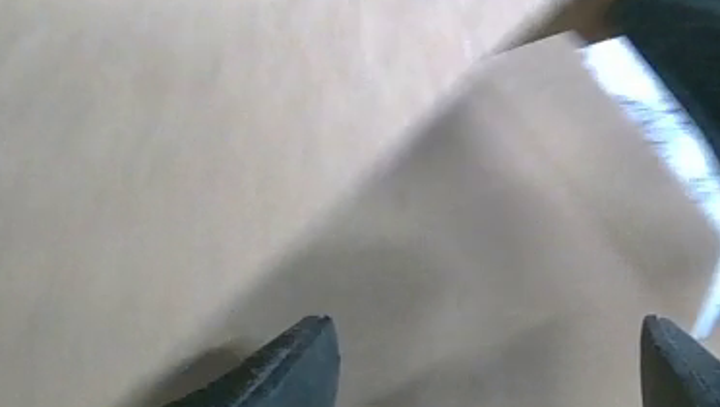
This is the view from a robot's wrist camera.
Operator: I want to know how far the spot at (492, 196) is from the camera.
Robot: around 20.4cm
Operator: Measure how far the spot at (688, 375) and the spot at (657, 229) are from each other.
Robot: around 12.0cm
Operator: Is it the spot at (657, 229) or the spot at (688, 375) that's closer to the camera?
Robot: the spot at (688, 375)
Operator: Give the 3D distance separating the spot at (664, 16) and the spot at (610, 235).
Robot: around 8.5cm
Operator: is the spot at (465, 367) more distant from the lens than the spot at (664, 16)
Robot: yes
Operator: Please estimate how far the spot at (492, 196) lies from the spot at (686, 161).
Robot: around 6.2cm
